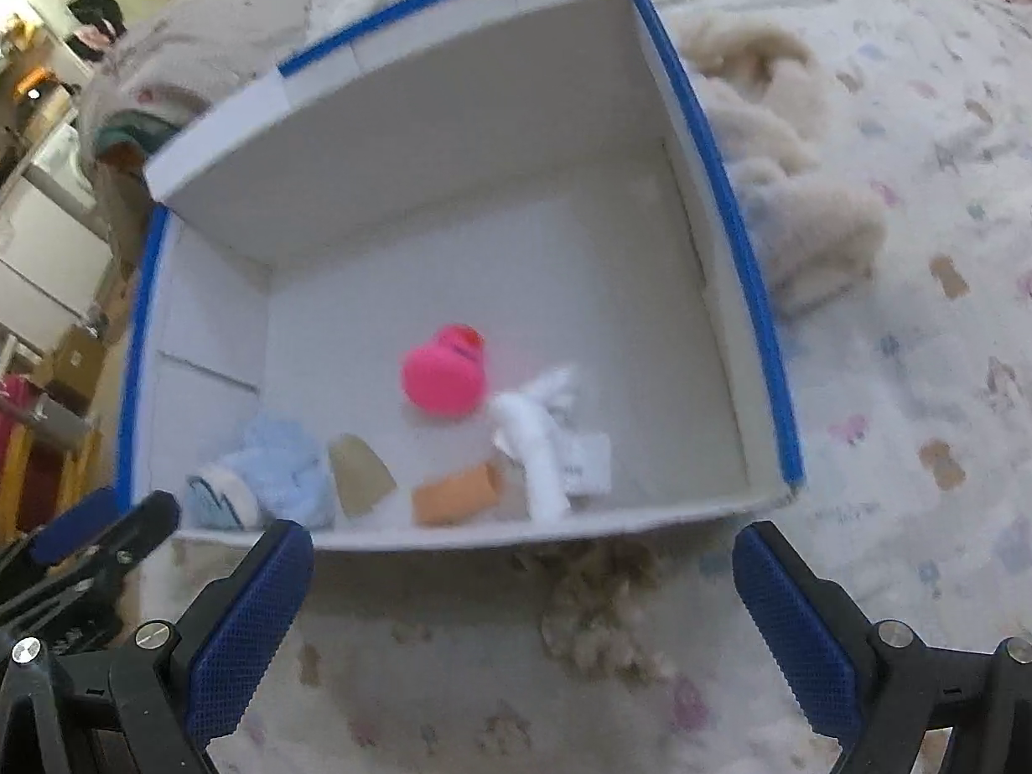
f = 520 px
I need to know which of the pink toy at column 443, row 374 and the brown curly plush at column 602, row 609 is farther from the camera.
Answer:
The pink toy lies farther out.
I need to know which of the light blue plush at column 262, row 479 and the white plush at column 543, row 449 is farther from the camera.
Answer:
The light blue plush lies farther out.
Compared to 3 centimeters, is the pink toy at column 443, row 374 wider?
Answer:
yes
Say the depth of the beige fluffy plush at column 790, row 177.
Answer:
Depth: 0.229 meters.
